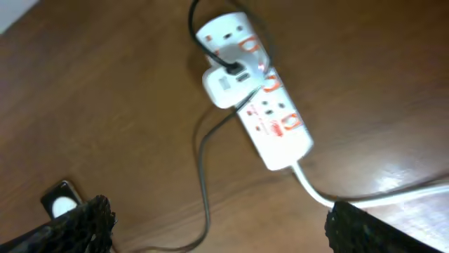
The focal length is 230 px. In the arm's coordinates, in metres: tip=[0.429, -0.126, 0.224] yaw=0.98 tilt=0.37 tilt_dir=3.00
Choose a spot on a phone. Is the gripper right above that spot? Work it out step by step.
Phone: pixel (61, 199)
Spot straight below the gripper: (249, 137)
Error right in the picture ≈ -0.318 m
Error up in the picture ≈ -0.118 m
Picture right, in the arm's axes = (cos(yaw), sin(yaw)) = (cos(0.98), sin(0.98)) = (0.557, 0.830)
Picture up, in the arm's axes = (-sin(yaw), cos(yaw)) = (-0.830, 0.557)
Move = error right * picture right + error up * picture up = -0.318 * (0.557, 0.830) + (-0.118) * (-0.830, 0.557) = (-0.079, -0.330) m
New position = tip + move = (0.429, -0.126) + (-0.079, -0.330) = (0.350, -0.456) m
Distance to move = sqrt((-0.079)^2 + (-0.330)^2) = 0.339 m
Lined up (within 0.02 m)? 0.339 >= 0.02, so no
